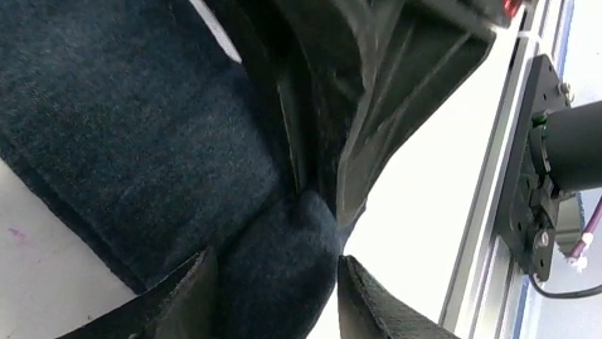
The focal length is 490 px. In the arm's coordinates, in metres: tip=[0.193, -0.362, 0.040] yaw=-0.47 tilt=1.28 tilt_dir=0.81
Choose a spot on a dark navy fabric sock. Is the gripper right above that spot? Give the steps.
Dark navy fabric sock: at (47, 25)
Where the gripper would land: (271, 264)
Error right in the image ≈ -0.067 m
Error up in the image ≈ 0.060 m
Image right, in the arm's axes = (cos(yaw), sin(yaw)) = (cos(-0.47), sin(-0.47)) = (0.892, -0.453)
Image up, in the arm's axes = (-sin(yaw), cos(yaw)) = (0.453, 0.892)
Move = error right × image right + error up × image up = -0.067 × (0.892, -0.453) + 0.060 × (0.453, 0.892) = (-0.033, 0.084) m
Goal = tip + move = (0.193, -0.362) + (-0.033, 0.084) = (0.160, -0.278) m
Distance to move = √((-0.033)² + 0.084²) = 0.090 m
Lined up (within 0.02 m)? 0.090 ≥ 0.02, so no
